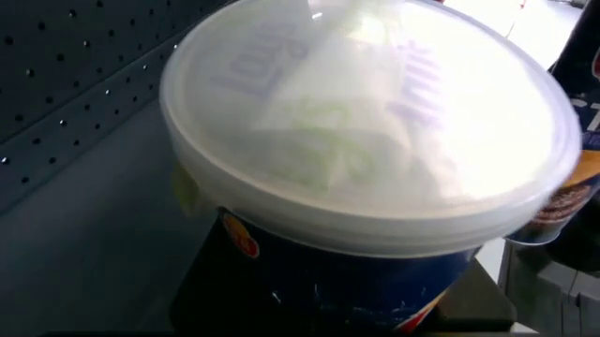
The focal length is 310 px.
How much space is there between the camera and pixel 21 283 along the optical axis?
21.9cm

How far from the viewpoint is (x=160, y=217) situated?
26.1 centimetres

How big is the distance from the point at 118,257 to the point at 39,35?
0.603 feet

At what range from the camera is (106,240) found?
0.802 feet

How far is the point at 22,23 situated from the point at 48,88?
0.05 metres

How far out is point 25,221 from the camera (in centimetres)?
25.0

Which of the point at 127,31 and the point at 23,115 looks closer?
the point at 23,115

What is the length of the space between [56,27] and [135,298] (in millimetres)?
223

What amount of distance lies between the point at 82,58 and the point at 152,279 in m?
0.21

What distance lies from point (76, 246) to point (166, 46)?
240 millimetres

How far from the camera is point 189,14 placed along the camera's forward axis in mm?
374

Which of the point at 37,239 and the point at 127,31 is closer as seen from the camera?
the point at 37,239

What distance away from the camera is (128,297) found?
0.22 metres

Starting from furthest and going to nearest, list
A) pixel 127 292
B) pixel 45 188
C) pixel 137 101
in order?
1. pixel 137 101
2. pixel 45 188
3. pixel 127 292

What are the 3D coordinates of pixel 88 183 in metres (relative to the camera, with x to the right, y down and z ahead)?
(-0.193, 0.007, 0.279)

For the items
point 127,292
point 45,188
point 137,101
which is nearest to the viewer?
point 127,292

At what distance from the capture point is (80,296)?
0.22 m

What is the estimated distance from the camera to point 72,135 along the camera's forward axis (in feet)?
0.94

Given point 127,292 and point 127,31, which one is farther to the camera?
point 127,31

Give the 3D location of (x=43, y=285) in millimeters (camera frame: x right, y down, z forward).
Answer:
(-184, 79, 220)

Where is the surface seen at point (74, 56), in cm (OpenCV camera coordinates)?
(-19.6, -10.4, 26.5)

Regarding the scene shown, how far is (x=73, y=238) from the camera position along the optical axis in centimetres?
24.3

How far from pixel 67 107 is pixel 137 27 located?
107mm
